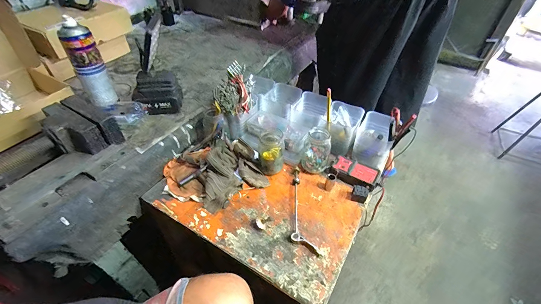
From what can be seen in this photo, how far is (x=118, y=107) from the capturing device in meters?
0.667

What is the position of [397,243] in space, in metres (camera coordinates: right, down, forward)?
(0.490, 0.355, 1.024)

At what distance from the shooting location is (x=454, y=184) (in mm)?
1237

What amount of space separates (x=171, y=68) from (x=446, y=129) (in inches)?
60.14

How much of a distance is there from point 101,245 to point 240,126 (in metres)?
0.410

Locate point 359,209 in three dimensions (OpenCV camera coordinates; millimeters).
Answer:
(192, 125, 575)

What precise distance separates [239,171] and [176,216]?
0.169m

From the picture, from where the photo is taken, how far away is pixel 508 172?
135.9 centimetres

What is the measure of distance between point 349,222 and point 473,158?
48.49 inches

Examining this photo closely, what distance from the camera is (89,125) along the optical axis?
50.6 centimetres

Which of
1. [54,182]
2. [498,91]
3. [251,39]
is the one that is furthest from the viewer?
[498,91]

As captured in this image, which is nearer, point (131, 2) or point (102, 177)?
point (102, 177)

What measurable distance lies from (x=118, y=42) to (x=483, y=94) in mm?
2241

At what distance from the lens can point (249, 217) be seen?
22.04 inches

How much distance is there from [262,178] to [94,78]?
46.1cm

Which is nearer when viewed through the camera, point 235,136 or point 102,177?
point 102,177

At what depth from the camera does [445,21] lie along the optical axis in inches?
31.84

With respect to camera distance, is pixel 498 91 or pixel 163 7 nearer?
pixel 163 7

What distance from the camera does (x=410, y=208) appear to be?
3.780 ft

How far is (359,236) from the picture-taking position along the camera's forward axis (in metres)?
1.030

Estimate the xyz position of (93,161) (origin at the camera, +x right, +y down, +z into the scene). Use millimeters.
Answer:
(-355, 20, 532)

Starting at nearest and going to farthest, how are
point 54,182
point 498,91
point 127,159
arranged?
1. point 54,182
2. point 127,159
3. point 498,91

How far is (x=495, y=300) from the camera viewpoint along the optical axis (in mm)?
882
